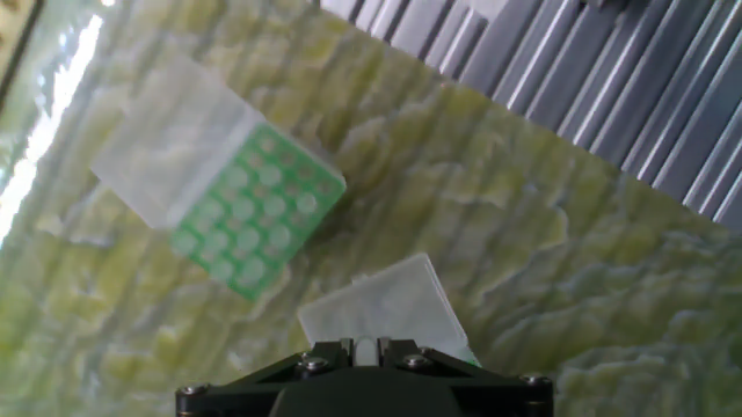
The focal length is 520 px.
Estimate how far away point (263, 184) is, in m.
0.404
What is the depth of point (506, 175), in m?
0.552
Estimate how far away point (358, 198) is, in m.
0.549
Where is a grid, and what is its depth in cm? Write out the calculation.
Location: (244, 231)
Endpoints: (210, 273), (306, 150)
Span in pixels = √((306 - 210)² + (273 - 150)²) = 156 px
Physical span ≈ 12.2 cm
Distance = focal length × physical span / span in pixels = 520 × 12.2 / 156 = 40.7 cm
